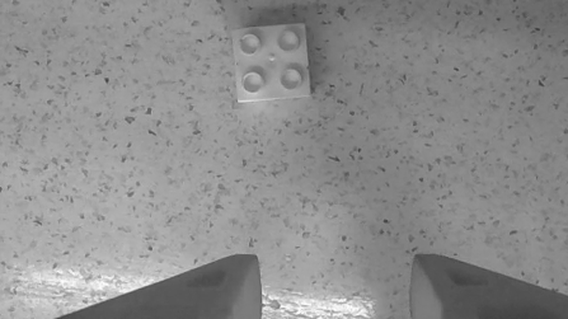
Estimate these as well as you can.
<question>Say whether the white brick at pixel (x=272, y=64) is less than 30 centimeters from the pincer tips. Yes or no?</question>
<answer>Yes</answer>
